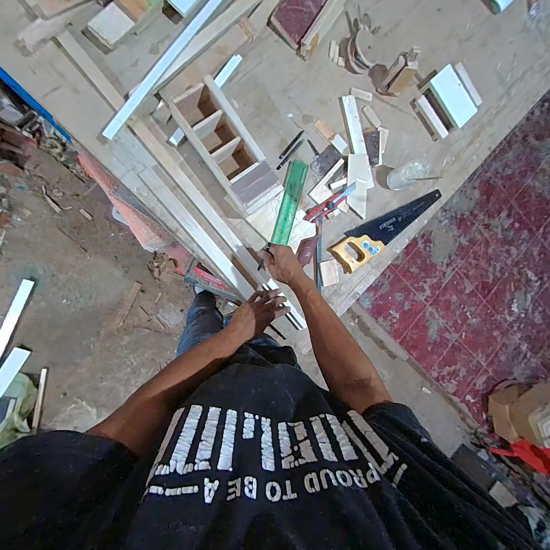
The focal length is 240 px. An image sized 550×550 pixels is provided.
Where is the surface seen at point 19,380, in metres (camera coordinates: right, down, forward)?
(-1.268, 0.525, 1.202)

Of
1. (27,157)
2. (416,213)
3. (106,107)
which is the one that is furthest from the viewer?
(27,157)

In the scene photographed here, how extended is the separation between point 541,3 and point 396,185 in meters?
0.864

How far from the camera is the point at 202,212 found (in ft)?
2.040

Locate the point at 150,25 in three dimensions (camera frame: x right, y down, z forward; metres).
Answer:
(-0.287, -0.577, 0.560)

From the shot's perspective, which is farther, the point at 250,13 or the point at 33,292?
the point at 33,292

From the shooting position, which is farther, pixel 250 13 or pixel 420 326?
pixel 420 326

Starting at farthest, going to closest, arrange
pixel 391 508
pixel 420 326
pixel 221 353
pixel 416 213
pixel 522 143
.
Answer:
pixel 522 143 > pixel 420 326 > pixel 416 213 > pixel 221 353 > pixel 391 508

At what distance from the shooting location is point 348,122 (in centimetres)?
69.5

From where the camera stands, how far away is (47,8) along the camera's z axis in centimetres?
48.5

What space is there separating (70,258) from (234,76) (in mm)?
1176

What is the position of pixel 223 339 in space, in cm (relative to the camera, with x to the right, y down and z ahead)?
(-10.0, 12.7, 47.5)

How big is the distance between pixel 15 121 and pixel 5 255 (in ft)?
1.983

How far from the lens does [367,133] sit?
27.56 inches

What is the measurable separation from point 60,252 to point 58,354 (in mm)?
515

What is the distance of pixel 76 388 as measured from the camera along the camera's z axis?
1.262 m

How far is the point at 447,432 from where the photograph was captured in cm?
163.0

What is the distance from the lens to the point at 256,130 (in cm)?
64.8

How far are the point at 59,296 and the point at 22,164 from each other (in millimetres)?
637

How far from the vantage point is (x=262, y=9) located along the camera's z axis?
2.025 feet

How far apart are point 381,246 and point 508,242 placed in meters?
1.547

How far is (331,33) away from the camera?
26.52 inches

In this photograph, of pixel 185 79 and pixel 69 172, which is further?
pixel 69 172
